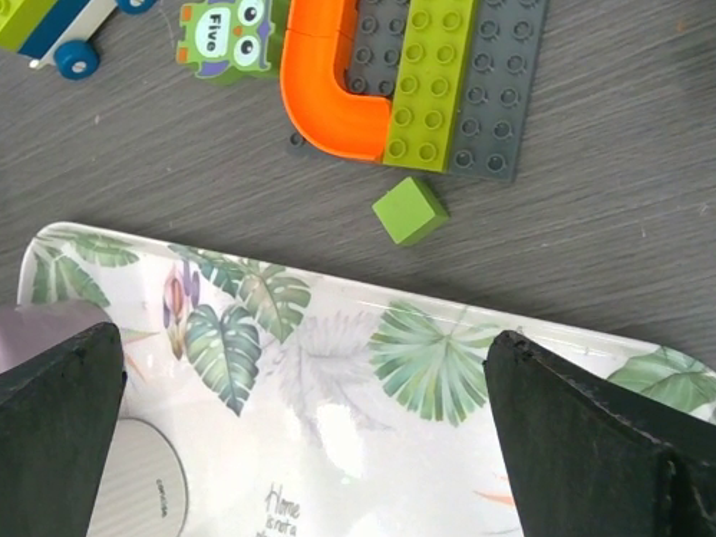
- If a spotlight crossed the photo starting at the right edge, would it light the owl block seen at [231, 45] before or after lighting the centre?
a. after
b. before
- a
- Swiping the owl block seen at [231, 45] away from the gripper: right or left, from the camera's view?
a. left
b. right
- a
